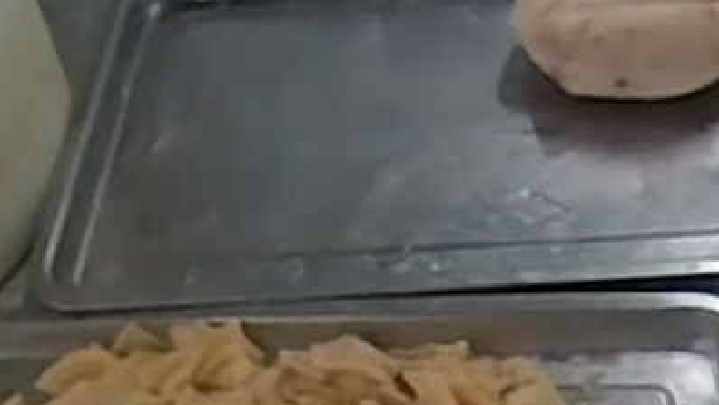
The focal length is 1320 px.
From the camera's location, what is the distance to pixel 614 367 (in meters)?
0.696

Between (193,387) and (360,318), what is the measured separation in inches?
3.91

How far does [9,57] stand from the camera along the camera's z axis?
2.831ft

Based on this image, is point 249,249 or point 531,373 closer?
point 531,373

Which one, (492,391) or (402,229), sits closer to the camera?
(492,391)

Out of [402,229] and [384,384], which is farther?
[402,229]

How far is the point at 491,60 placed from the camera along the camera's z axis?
93.0cm

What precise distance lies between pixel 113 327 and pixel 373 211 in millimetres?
172

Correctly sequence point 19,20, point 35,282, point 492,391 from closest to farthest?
1. point 492,391
2. point 35,282
3. point 19,20

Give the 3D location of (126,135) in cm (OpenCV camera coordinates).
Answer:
(-15.4, -4.4, 89.0)

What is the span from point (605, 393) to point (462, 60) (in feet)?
1.073

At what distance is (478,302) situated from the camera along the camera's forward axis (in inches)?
28.53

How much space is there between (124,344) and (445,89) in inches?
11.69

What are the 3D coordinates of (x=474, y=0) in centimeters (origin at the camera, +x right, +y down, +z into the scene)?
(8.5, -14.7, 97.1)

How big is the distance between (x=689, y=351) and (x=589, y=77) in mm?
218

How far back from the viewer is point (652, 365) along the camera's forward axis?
0.691 metres

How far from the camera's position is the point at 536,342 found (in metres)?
0.706

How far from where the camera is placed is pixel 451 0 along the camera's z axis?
0.971 metres

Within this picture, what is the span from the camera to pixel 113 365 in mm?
734

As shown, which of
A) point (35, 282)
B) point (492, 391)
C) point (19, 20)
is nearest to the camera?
point (492, 391)

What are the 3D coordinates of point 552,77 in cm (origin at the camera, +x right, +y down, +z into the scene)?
(12.6, -8.2, 86.0)

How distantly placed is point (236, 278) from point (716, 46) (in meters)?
0.333

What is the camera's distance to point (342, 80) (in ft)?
3.060
